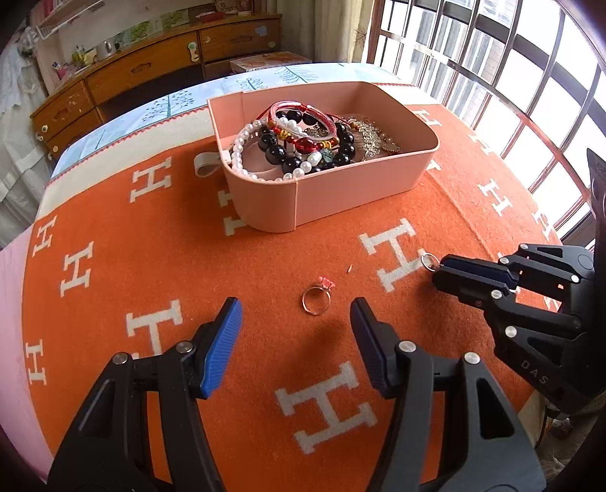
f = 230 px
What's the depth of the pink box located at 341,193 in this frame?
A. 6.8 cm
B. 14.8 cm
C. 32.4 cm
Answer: B
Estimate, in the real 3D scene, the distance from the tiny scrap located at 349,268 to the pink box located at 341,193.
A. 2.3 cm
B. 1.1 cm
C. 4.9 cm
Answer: C
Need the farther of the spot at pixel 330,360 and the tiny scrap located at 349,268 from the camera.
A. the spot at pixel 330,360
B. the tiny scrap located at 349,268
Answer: B
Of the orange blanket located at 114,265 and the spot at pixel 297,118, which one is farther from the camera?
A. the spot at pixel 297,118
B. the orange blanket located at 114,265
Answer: A
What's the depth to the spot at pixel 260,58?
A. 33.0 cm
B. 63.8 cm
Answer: B
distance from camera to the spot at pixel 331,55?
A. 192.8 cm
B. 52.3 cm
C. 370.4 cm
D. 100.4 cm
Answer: B
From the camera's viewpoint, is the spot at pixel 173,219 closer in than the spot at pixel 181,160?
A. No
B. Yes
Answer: B
